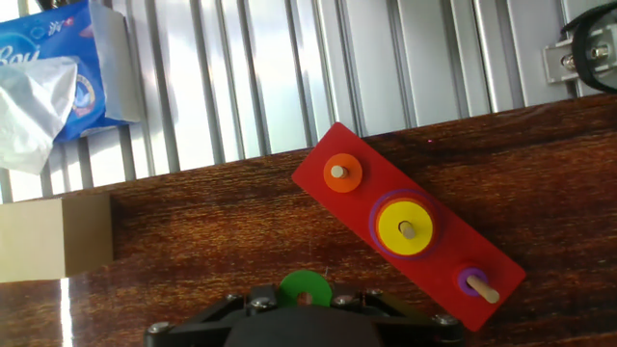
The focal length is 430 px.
Question: I want to know how far the spot at pixel (67, 86) is from the spot at pixel (161, 259).
[A] 15.4 cm [B] 9.3 cm
Answer: [A] 15.4 cm

Question: Estimate the distance between the camera and the spot at pixel (161, 259).
[A] 19.0 cm [B] 36.2 cm [C] 10.0 cm
Answer: [B] 36.2 cm

Question: Guess how far the spot at pixel (122, 67) is from the lens.
[A] 63.7 cm [B] 201.0 cm [C] 113.2 cm [D] 35.9 cm
Answer: [D] 35.9 cm

